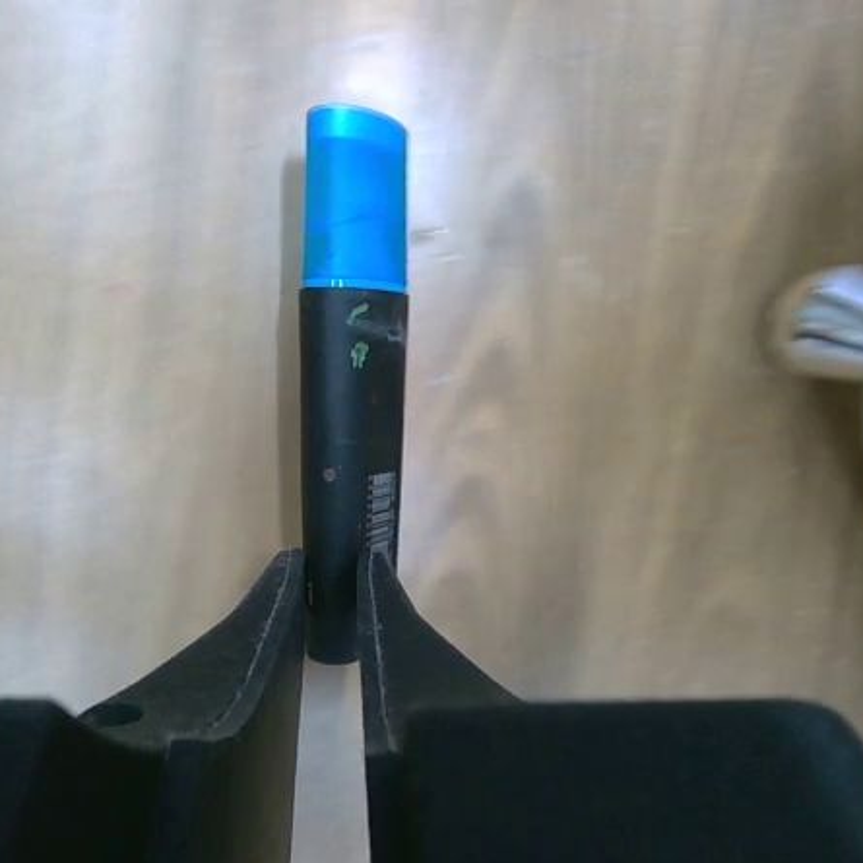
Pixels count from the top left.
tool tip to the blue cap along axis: 44mm
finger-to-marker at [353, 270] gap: 57mm
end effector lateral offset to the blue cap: right 5mm
